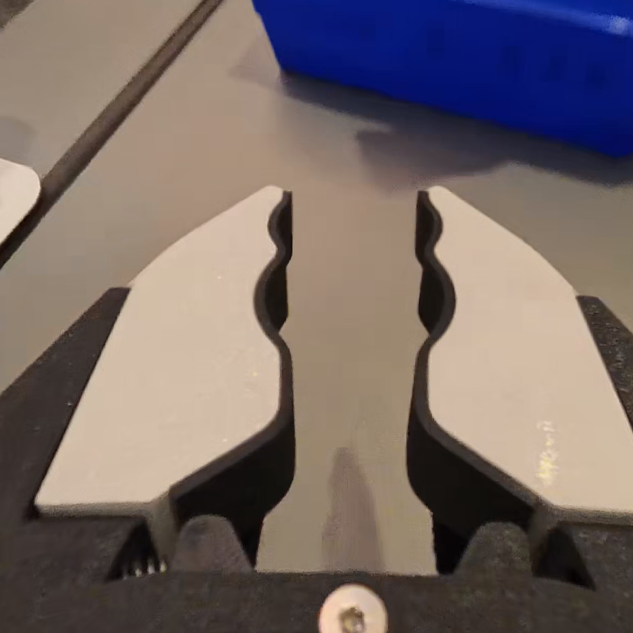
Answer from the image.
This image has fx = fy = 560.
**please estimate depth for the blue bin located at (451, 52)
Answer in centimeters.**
32

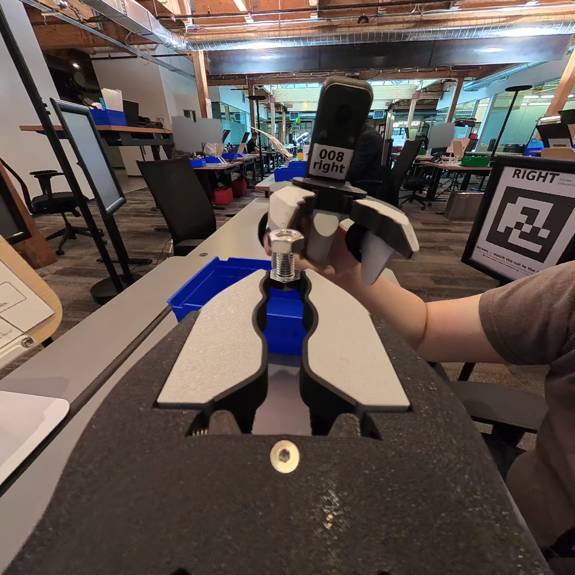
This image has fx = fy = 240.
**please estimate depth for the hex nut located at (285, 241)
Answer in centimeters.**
11

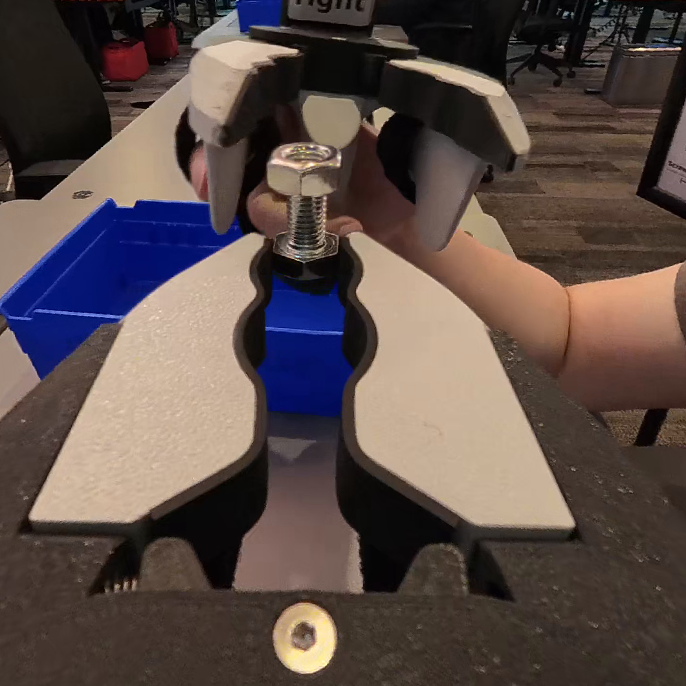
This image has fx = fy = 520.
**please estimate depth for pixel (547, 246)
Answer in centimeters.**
217

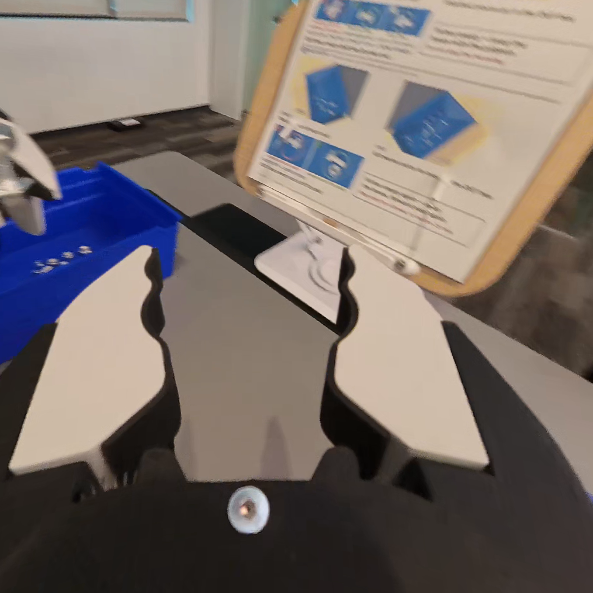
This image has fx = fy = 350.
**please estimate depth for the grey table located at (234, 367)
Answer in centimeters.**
41

